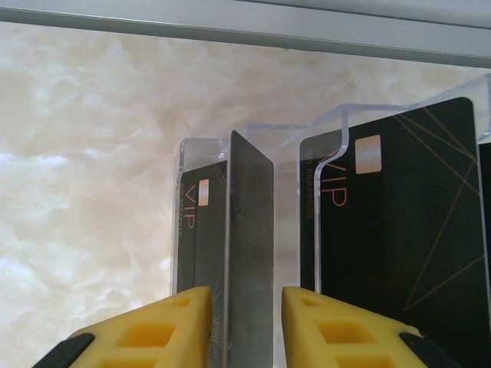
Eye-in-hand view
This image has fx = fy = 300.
Am I, at my fingertips, closer than 0.2 meters to the grey metal rail @ (307,34)? Return a boolean. True
How far must the end effector move forward until its tips are level with the card @ (252,223)? (Unit: metres) Leave out the unit. 0.015
what in-plane offset gets the end effector aligned with the card @ (252,223) in the wrist cam view
(Unit: metres) right: 0.002, up: 0.019
